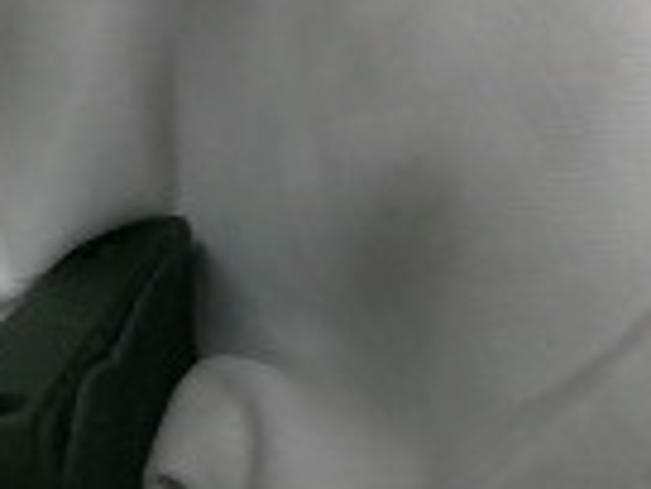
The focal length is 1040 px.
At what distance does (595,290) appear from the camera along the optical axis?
0.225ft

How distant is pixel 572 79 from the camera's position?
0.07 metres

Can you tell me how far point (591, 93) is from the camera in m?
0.07

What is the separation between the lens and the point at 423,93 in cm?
7.1

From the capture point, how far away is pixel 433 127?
71mm

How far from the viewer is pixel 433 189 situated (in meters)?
0.07

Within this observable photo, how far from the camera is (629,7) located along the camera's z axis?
0.224 feet
